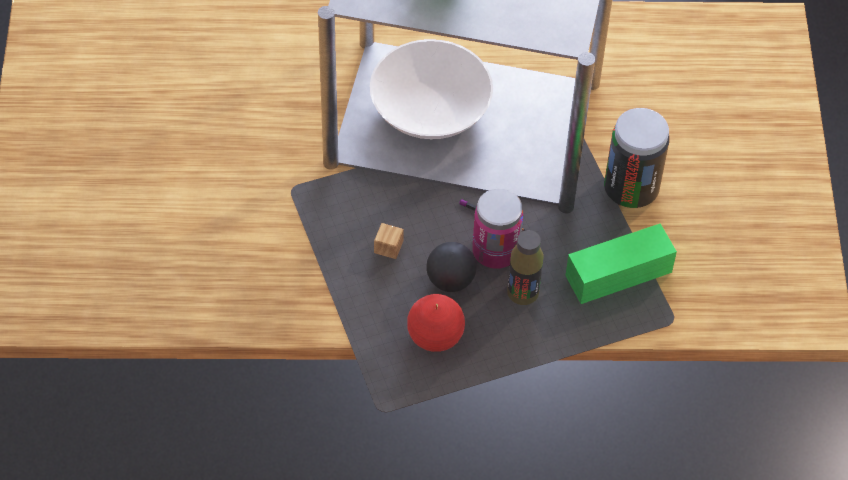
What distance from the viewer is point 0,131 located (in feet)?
9.142

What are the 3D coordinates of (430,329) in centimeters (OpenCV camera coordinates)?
(0.8, 11.5, 254.5)

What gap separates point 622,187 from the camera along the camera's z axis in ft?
8.840

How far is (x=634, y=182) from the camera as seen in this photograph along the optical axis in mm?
2677

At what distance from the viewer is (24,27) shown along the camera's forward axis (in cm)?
289.4

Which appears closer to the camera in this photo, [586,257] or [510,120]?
[586,257]

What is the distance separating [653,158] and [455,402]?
105.9 centimetres

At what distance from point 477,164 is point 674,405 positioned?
997 millimetres

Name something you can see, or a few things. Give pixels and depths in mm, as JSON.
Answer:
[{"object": "block", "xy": [620, 263], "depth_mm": 2619}, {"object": "jar", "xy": [636, 158], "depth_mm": 2635}]

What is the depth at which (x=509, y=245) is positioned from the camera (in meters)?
2.626

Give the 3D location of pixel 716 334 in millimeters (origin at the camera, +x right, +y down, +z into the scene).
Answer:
(387, 125, 2622)

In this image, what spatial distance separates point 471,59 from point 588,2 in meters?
0.333

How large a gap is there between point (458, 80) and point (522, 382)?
0.929 m

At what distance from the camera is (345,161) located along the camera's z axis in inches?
108.68

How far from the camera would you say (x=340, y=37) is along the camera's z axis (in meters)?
2.896

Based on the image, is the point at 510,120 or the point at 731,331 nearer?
the point at 731,331

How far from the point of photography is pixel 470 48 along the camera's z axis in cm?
288.9
